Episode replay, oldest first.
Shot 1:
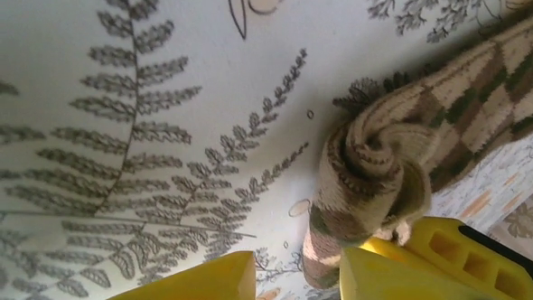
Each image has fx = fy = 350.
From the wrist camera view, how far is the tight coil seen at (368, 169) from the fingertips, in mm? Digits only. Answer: 34
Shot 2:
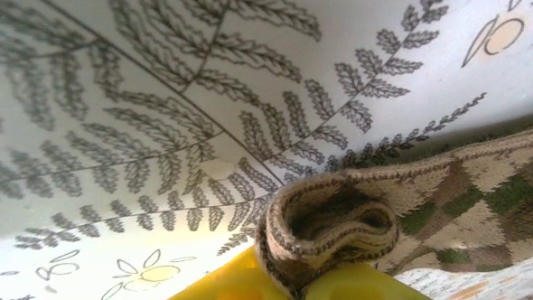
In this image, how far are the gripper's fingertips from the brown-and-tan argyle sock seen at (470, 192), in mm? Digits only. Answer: 49
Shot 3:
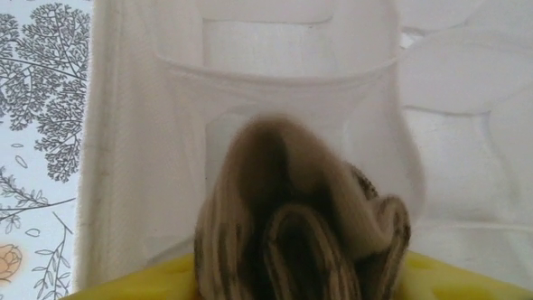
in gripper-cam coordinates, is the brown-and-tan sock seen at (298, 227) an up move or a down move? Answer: up
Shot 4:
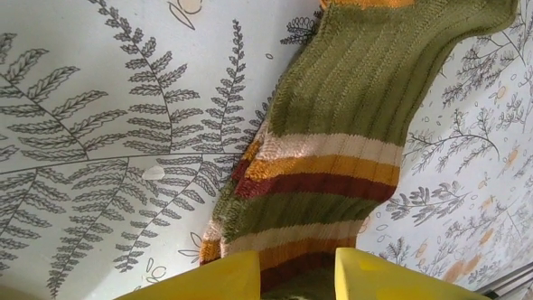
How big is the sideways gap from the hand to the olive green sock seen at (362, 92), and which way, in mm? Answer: right by 27
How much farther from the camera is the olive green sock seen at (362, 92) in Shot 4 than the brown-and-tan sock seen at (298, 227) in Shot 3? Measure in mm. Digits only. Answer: 70
